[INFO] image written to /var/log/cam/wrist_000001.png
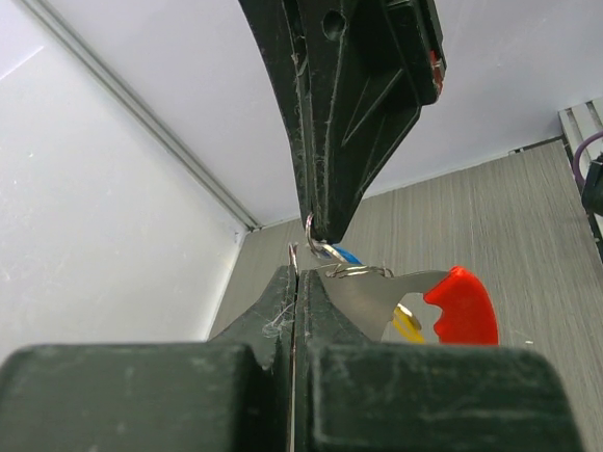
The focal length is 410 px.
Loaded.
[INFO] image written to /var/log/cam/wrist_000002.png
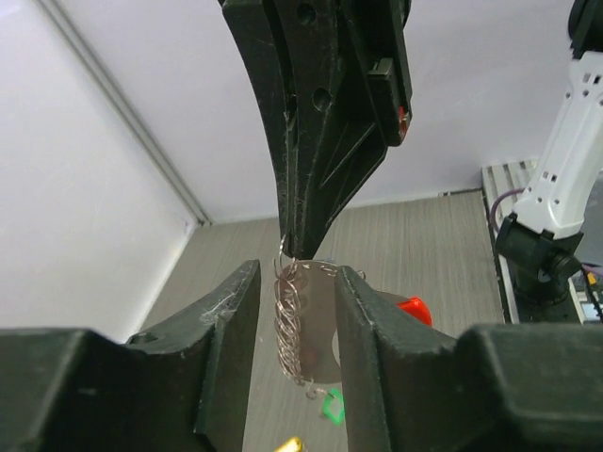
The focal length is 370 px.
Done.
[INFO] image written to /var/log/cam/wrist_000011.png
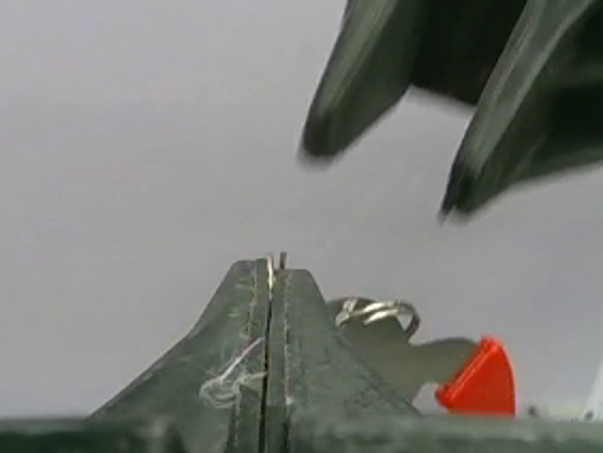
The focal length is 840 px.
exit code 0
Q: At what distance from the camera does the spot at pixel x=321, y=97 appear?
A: 16.8 cm
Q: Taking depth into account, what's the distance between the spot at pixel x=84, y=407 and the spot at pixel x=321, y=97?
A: 78.1 cm
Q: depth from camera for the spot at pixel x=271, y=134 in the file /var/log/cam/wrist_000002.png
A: 17.1 cm
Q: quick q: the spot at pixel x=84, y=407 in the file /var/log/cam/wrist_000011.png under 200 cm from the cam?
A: yes
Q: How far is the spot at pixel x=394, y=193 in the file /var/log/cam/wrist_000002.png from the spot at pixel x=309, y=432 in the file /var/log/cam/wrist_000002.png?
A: 52.7 cm
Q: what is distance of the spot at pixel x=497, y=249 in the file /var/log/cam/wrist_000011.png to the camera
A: 80.5 cm
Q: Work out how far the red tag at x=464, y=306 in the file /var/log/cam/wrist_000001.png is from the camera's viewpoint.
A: 16.7 cm
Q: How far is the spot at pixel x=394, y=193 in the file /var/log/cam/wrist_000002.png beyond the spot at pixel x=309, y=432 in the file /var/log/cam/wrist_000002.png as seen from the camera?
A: 32.4 cm
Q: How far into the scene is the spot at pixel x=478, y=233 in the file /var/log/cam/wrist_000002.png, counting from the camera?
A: 65.4 cm
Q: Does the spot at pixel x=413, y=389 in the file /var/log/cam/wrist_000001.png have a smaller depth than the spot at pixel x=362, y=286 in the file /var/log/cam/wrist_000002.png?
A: yes
